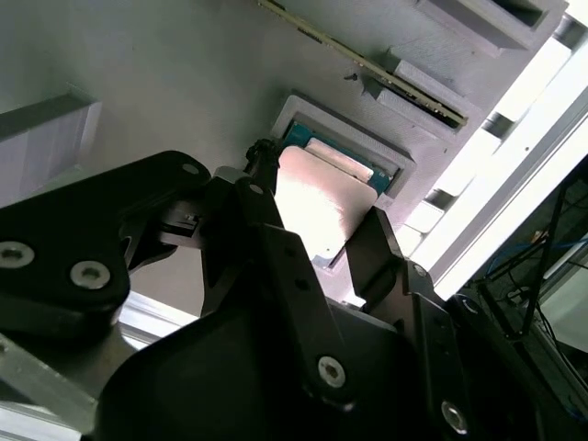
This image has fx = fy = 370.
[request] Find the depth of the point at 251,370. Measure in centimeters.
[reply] ~6.7 cm
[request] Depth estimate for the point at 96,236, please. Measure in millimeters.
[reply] ~75 mm
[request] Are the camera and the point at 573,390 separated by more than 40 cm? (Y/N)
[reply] Y
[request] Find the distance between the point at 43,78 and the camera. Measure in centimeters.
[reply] ~14.6 cm
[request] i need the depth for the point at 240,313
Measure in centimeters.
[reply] ~7.9 cm
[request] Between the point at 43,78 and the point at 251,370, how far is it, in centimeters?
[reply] ~14.8 cm
